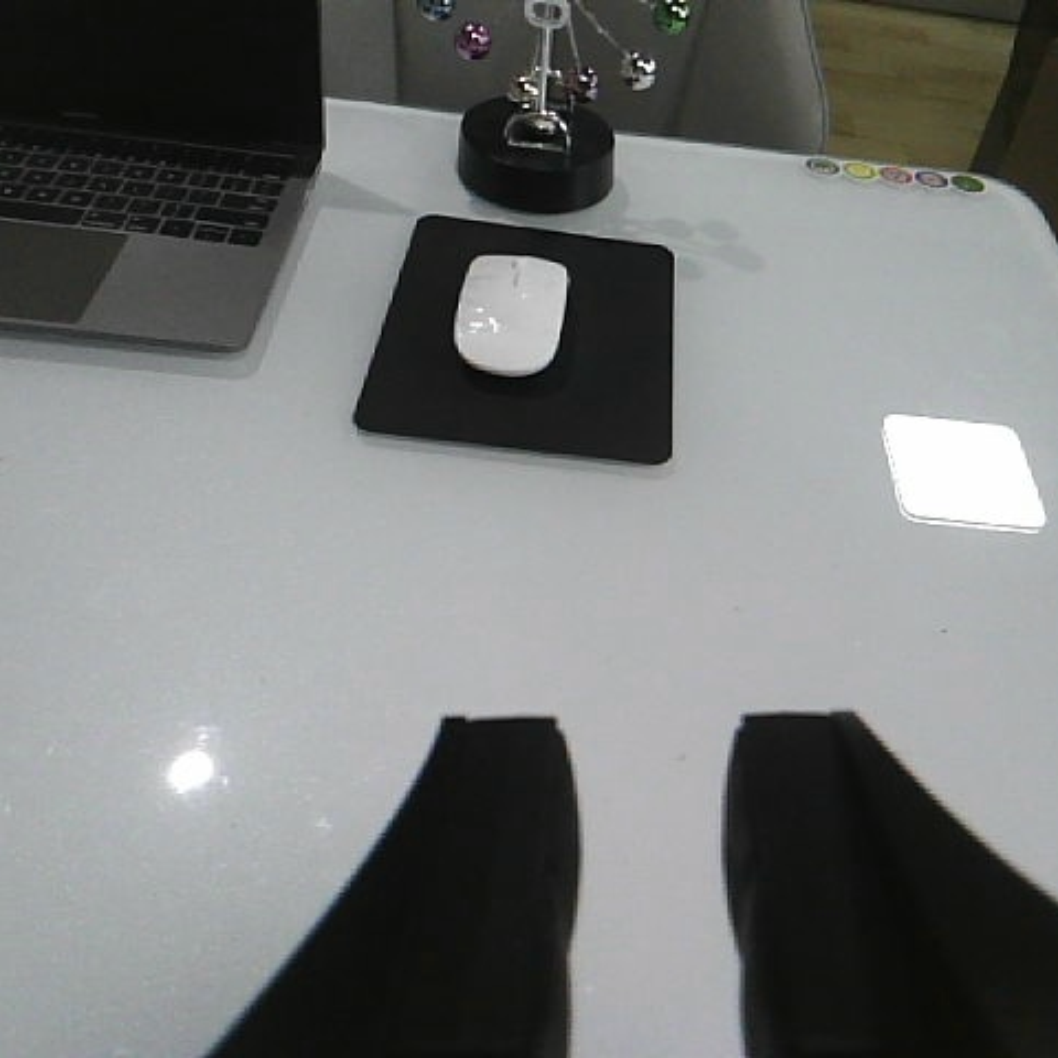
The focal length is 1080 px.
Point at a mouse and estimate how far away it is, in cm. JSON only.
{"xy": [508, 329], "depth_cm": 58.7}
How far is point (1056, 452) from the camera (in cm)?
60.7
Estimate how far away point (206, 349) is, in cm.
57.1
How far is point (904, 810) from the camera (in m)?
0.091
